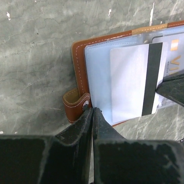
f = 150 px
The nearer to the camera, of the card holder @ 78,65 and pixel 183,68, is the card holder @ 78,65.
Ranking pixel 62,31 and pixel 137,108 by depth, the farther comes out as pixel 137,108.
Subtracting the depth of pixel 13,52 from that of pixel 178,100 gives thirty-six millimetres.
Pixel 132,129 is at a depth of one hundred ninety-nine millimetres.
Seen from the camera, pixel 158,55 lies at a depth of one hundred thirty-eight millimetres.
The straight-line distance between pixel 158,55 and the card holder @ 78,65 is seventy-six millimetres.
